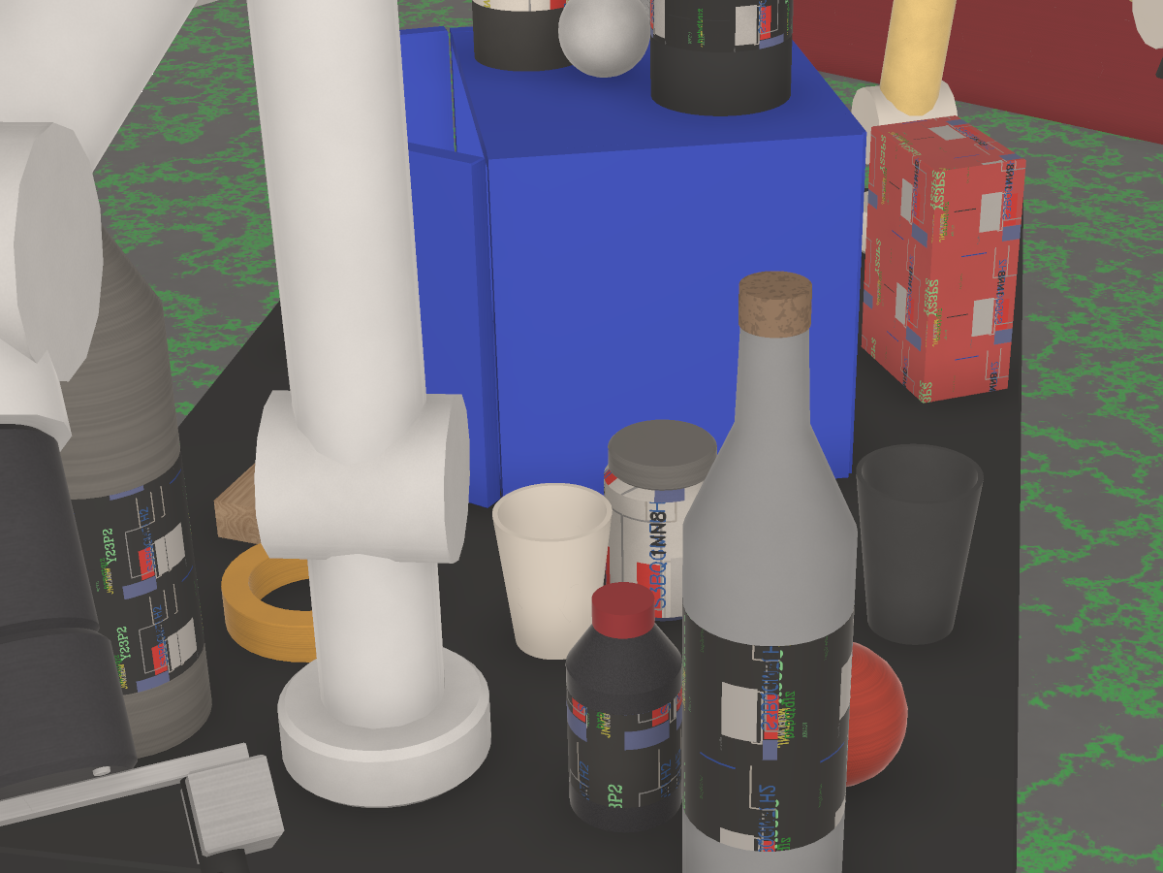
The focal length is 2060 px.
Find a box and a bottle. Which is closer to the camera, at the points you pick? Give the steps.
Box: at (941, 256), depth: about 137.0 cm
Bottle: at (768, 616), depth: about 87.4 cm
Depths: 87.4 < 137.0
Answer: bottle
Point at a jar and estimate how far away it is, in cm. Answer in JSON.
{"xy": [653, 504], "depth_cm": 113.7}
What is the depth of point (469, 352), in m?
1.250
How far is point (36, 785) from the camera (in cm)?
59.8
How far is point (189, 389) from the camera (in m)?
3.198
